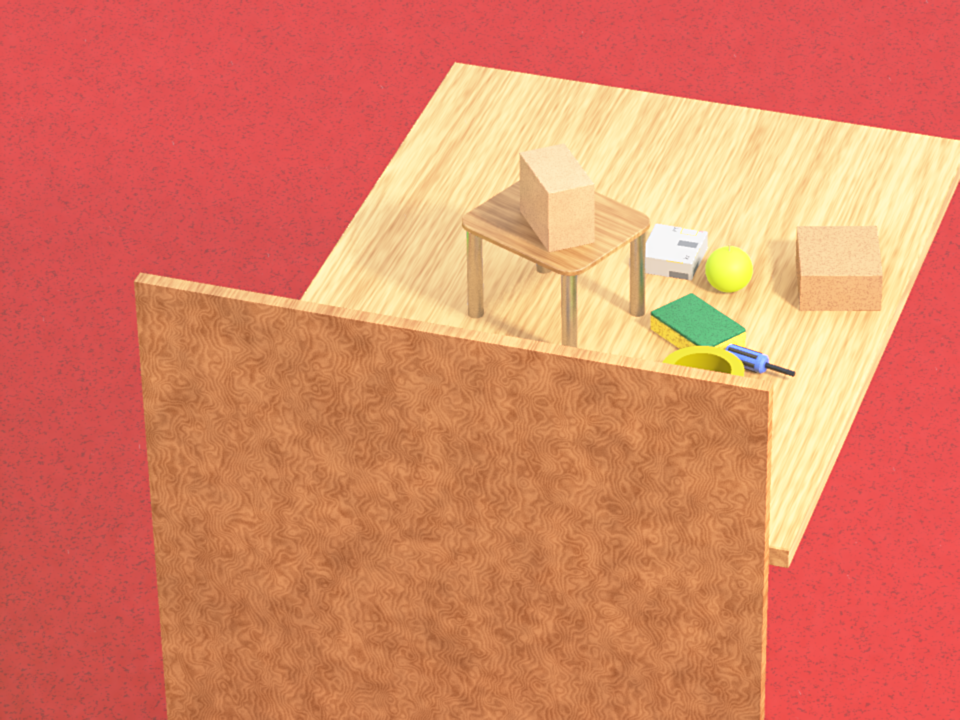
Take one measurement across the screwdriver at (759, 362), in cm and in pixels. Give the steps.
Actual size ≈ 8.3 cm
Endpoints: (734, 354), (794, 374)
Apparent size = √((794 − 734)² + (374 − 354)²) = 63 px
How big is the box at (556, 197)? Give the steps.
Actual size ≈ 14.1 cm
Endpoints: (555, 145), (558, 249)
Apparent size = √((558 − 555)² + (249 − 145)²) = 104 px
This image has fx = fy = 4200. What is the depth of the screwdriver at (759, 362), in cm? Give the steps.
Depth = focal length × actual size ÷ apparent size = 4200 × 8.3 ÷ 63 = 553.3 cm
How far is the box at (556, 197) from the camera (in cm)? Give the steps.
Depth = focal length × actual size ÷ apparent size = 4200 × 14.1 ÷ 104 = 569.4 cm
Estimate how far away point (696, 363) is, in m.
5.44
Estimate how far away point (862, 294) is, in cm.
557.4
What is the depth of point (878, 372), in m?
7.00
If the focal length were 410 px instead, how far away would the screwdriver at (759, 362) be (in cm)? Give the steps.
Depth = focal length × actual size ÷ apparent size = 410 × 8.3 ÷ 63 = 54.0 cm
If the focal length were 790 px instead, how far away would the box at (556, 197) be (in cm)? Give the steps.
Depth = focal length × actual size ÷ apparent size = 790 × 14.1 ÷ 104 = 107.1 cm
